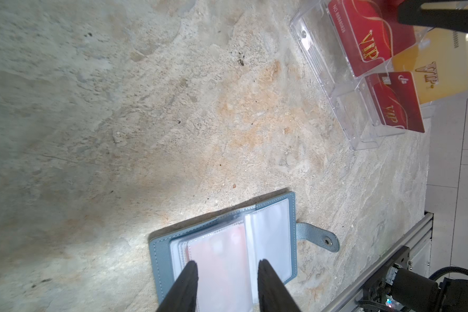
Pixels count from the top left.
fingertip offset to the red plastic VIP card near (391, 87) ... Right by 200 mm; up by 75 mm; forward by 165 mm.
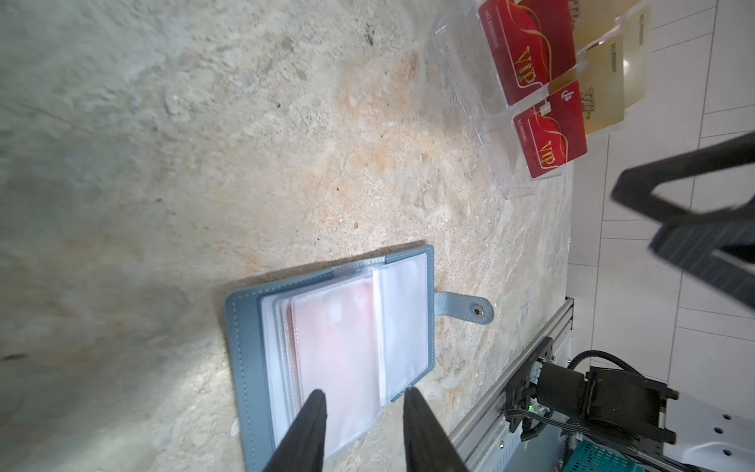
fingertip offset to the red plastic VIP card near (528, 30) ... Right by 134 mm; up by 141 mm; forward by 198 mm.
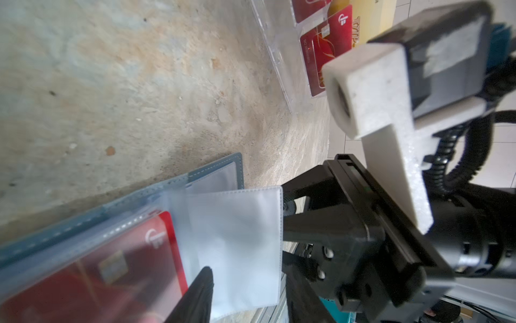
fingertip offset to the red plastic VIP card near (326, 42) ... Right by 91 mm; up by 119 mm; forward by 179 mm.
